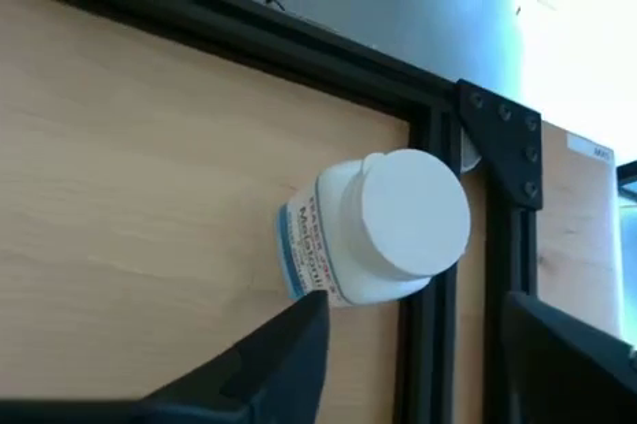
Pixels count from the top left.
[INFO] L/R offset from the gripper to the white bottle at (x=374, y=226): Left by 1.0 centimetres.
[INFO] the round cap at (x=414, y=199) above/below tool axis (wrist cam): Up by 2.2 centimetres.
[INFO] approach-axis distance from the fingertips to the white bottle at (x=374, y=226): 2.4 centimetres.
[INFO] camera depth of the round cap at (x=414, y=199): 13.4 centimetres.
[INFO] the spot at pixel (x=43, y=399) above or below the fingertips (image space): Below.
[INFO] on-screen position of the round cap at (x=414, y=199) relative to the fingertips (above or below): Above.
